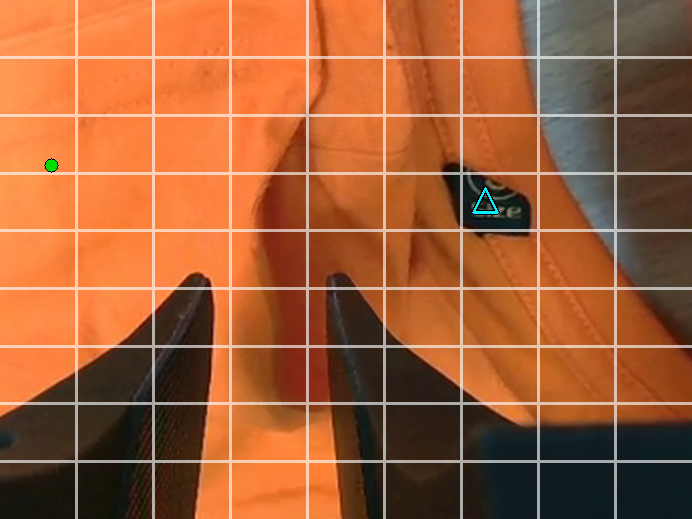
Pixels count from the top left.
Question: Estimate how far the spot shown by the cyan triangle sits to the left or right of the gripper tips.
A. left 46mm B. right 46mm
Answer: B.

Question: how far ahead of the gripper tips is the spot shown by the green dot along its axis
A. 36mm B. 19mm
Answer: A.

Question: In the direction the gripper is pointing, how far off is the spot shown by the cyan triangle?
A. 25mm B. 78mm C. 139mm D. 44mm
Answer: A.

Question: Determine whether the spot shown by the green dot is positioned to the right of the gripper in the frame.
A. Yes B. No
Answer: B.

